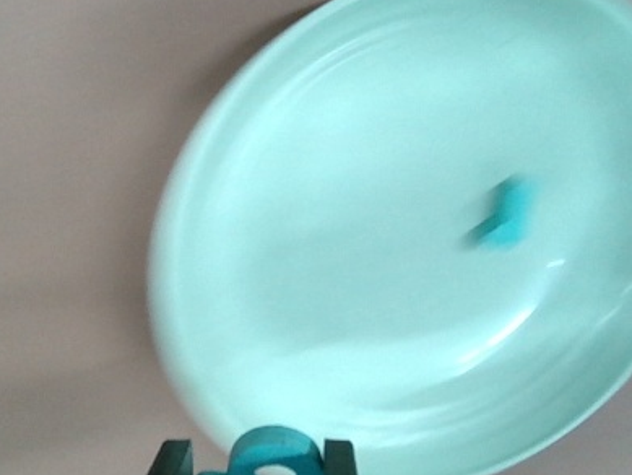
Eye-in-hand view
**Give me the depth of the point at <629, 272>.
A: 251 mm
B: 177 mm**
A

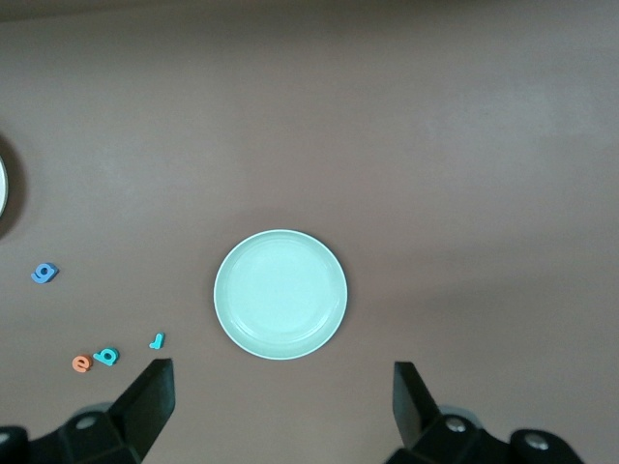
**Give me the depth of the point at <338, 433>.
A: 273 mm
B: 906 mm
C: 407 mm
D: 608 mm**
D

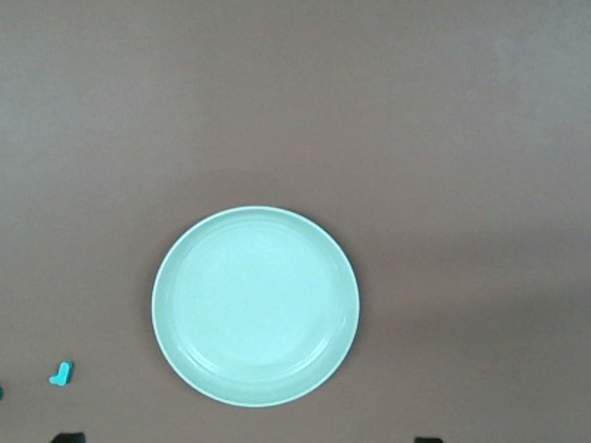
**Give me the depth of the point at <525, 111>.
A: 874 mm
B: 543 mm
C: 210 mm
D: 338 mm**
B

